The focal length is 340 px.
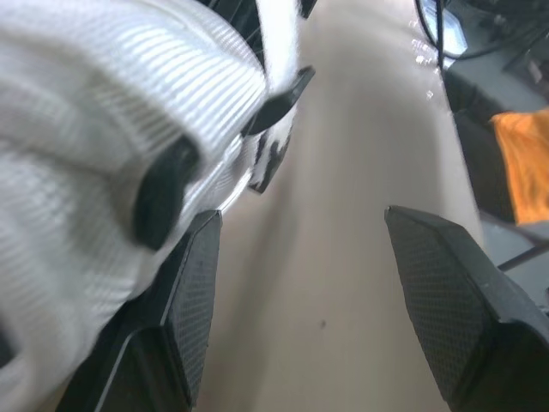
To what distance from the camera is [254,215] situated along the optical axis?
13.0 centimetres

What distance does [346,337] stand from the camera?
0.117 metres

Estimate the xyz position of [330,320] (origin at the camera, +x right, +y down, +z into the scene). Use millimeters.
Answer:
(19, 42, 119)

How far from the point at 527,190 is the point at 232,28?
939 mm

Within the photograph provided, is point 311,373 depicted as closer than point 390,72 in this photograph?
Yes

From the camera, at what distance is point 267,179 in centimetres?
14.0

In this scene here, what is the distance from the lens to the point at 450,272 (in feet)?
0.219

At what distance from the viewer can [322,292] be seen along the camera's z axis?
124mm

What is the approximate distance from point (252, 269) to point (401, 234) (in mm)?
52

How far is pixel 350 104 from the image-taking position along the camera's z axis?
20.2 centimetres

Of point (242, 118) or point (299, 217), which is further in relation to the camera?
point (299, 217)

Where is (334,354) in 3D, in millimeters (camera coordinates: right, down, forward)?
(20, 51, 112)

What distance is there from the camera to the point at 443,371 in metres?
0.069

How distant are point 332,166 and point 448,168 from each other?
92 mm

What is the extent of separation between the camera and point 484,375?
0.198ft

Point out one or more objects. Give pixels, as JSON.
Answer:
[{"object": "white strap", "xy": [103, 128]}]
